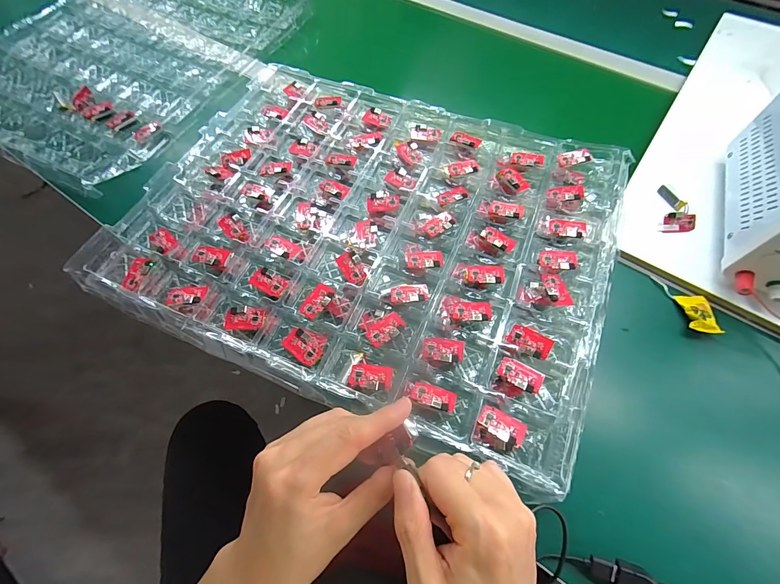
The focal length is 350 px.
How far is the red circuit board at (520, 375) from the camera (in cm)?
30.1
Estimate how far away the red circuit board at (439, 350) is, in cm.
31.6
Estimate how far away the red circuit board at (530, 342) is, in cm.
31.1
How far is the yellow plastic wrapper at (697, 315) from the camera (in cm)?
35.0
